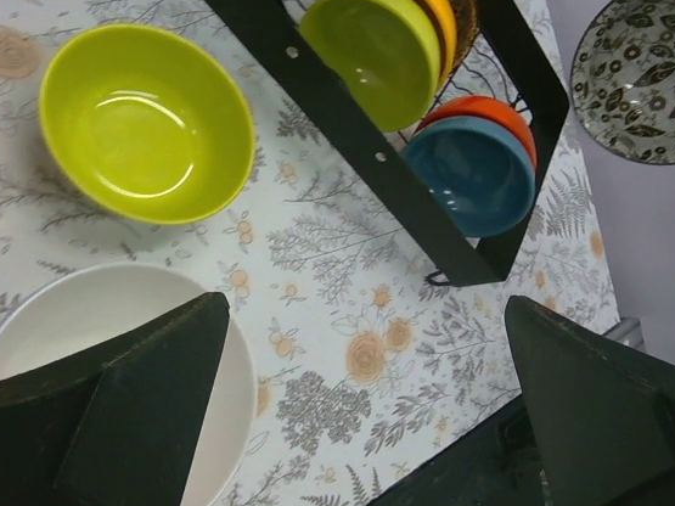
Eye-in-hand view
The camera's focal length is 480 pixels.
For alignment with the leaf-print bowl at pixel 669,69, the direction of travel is right.
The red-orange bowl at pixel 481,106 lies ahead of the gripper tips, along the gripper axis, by 24.8 cm.
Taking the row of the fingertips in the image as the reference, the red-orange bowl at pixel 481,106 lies above it.
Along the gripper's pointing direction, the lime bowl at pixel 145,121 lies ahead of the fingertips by 16.6 cm.
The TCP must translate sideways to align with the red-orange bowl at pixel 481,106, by 8.8 cm right.
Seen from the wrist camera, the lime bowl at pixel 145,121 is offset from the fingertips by 13.9 cm left.
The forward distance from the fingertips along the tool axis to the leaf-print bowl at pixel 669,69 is 22.4 cm.
